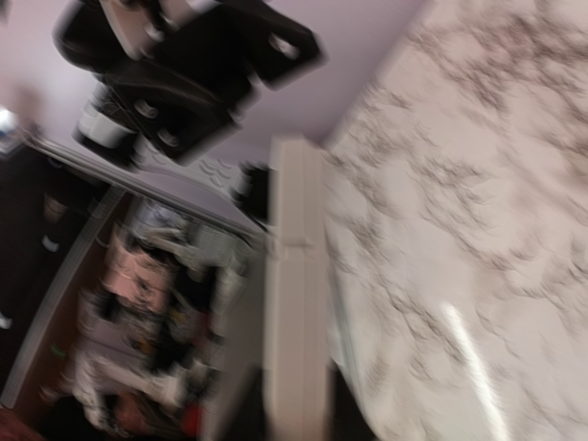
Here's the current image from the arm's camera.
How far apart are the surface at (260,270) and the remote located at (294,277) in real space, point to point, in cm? 67.3
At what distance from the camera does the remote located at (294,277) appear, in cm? 7.7
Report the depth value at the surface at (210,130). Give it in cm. 13.4
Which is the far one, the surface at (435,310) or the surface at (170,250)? surface at (170,250)
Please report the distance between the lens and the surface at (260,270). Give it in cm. 73.7
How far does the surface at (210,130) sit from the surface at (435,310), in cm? 25.1
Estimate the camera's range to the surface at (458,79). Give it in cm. 35.0
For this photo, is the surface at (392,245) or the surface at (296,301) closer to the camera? surface at (296,301)
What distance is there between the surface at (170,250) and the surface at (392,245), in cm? 125.4
